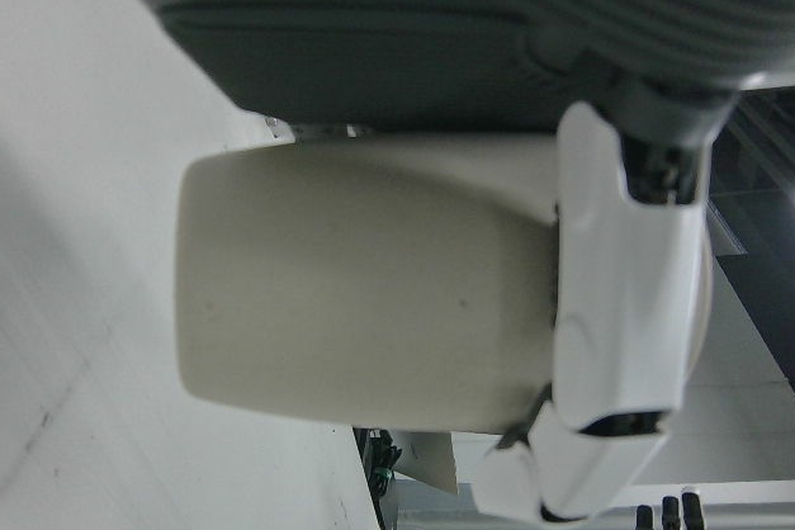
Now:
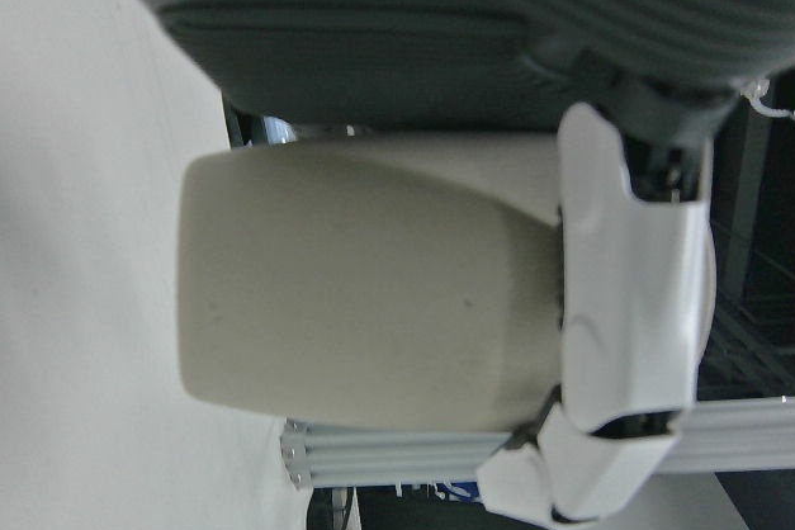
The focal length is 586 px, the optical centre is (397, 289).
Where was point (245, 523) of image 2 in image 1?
[207, 125]
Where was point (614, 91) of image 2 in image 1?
on the gripper
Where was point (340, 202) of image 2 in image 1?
moved
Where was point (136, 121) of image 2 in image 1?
out of view
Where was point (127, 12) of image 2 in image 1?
out of view
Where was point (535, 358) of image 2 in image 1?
moved
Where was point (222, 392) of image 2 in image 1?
moved
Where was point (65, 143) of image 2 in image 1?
out of view
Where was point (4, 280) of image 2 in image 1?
out of view
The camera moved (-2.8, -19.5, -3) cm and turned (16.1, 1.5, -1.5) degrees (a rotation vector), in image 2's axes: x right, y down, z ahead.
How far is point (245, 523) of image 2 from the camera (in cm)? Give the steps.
Match in image 1: (207, 125)
Lens distortion: small
Corrected for the turn = (207, 125) rotated by (-16.1, -1.5, 1.5) degrees = (200, 288)
Parallax in y = 288 - 523 = -235 px
Pixels from centre = 288 - 289 = -1 px
Depth = (focal length · move down - pixels from centre · move ahead) / parallax = (586 · (-19.5) - (-1) · (-3)) / (-235) = (-11427 - 3) / (-235) = -11430 / (-235) = 48.6 cm
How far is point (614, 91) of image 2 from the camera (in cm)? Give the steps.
Match in image 1: it moves with the camera, so can't triangulate
Depth ≈ 7.2 cm
